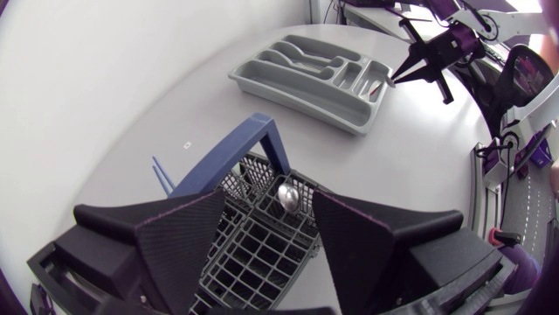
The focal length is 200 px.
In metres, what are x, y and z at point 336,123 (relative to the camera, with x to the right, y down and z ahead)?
(0.124, -0.036, 0.359)

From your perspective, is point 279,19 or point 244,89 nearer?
point 244,89

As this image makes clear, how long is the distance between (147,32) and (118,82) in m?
0.17

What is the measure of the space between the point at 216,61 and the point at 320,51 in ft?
1.21

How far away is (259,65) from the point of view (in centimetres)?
49.7

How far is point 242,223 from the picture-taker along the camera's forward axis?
0.594ft

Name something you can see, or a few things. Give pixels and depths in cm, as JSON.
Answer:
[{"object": "spoon bowl", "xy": [288, 197], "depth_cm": 17.3}, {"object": "blue handle", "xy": [257, 125], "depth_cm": 13.7}]

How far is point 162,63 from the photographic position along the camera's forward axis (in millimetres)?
544

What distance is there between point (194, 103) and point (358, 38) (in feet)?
2.13

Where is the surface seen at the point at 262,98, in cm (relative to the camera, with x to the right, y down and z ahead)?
(-2.2, -11.0, 48.3)

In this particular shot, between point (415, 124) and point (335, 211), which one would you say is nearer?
point (335, 211)

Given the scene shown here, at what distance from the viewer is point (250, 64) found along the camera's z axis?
0.50 metres

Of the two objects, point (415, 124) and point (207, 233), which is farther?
point (415, 124)

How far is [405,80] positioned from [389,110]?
5.57 inches

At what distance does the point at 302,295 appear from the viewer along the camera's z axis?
218 millimetres

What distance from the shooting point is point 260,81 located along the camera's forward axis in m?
0.52

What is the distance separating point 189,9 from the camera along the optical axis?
1.729 feet

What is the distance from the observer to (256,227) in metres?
0.18
